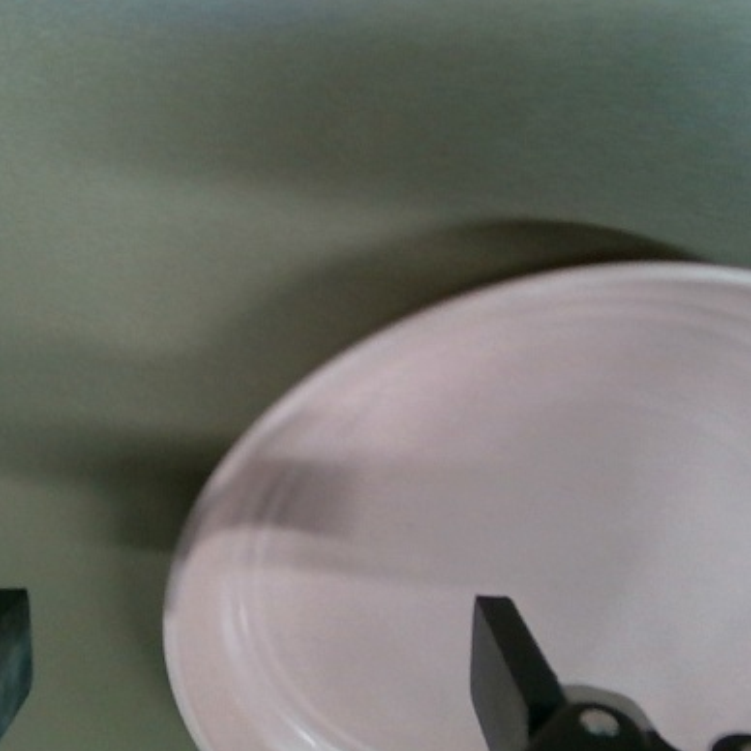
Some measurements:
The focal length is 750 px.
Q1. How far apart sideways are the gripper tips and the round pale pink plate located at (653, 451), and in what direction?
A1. 95mm to the right.

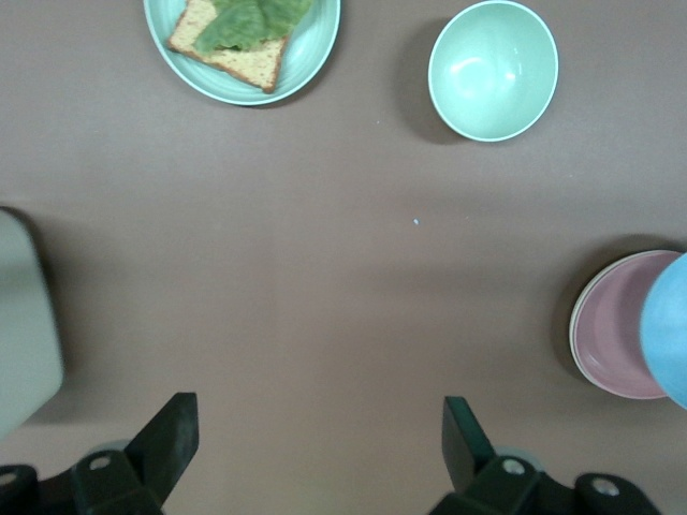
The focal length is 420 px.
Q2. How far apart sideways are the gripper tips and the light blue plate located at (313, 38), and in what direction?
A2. 26mm to the left.

